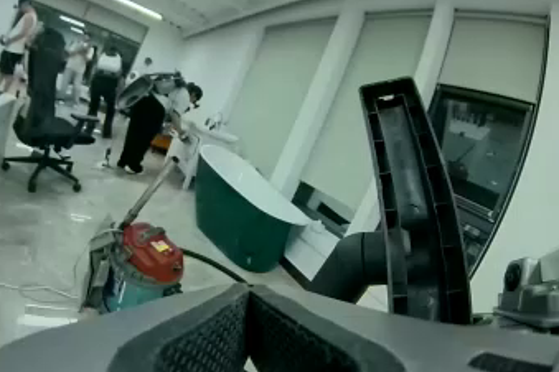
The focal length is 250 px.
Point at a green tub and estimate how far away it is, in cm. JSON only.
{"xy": [239, 211], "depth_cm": 180.2}
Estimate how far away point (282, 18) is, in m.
3.168
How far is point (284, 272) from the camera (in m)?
1.990
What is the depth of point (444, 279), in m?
0.111
